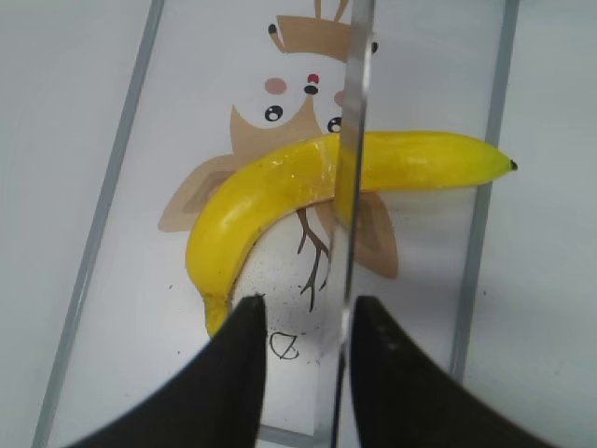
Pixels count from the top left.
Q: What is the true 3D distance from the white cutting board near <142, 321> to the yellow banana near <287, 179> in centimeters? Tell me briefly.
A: From the white cutting board near <142, 321> to the yellow banana near <287, 179> it is 11.6 centimeters.
